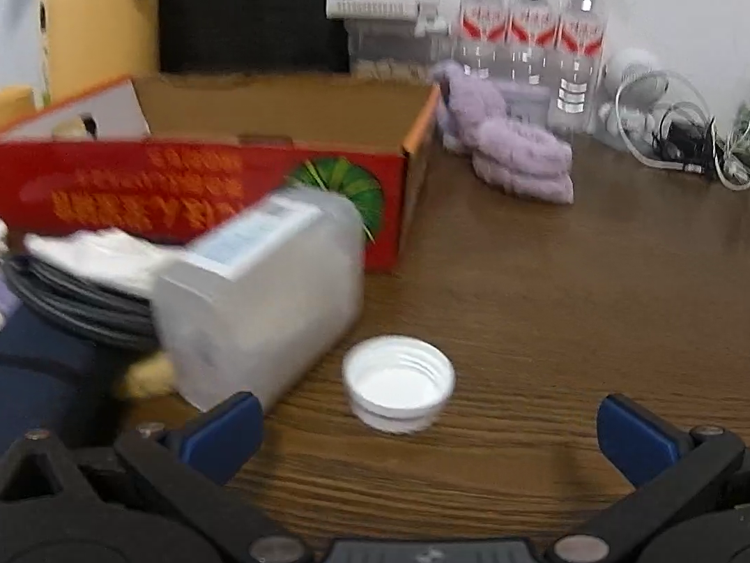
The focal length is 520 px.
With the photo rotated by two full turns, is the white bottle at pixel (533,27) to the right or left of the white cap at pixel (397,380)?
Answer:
right
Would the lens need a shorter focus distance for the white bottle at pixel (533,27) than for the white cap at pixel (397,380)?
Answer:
no
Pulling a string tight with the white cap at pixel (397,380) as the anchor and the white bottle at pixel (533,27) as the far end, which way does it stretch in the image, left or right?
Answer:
right
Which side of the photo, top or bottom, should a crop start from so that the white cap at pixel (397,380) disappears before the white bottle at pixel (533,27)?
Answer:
bottom
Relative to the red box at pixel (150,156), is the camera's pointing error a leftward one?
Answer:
no
